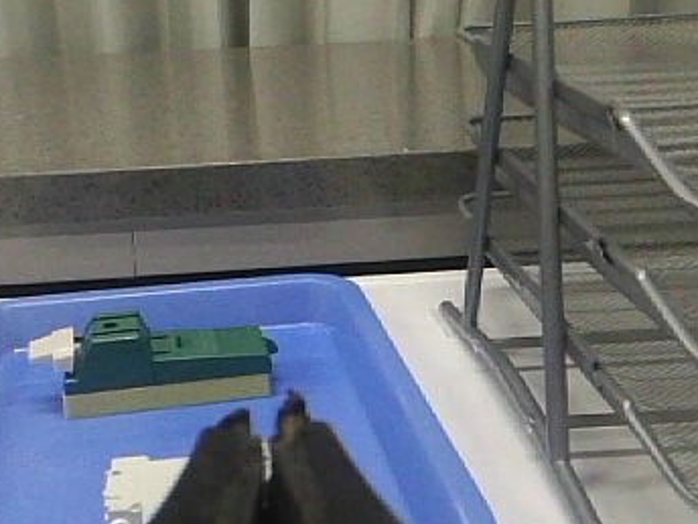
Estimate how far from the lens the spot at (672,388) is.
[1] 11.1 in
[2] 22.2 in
2
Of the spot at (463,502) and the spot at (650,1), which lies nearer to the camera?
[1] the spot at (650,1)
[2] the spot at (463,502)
2
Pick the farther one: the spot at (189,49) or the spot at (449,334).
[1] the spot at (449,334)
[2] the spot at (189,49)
2
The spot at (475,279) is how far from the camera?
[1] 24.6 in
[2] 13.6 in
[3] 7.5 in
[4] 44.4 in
1
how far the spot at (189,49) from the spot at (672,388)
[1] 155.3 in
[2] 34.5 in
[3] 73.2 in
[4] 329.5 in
2
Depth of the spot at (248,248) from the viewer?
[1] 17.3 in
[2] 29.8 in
2
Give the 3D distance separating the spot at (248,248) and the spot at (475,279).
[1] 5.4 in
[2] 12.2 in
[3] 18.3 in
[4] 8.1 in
4
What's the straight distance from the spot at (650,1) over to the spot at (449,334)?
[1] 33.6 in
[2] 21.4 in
1
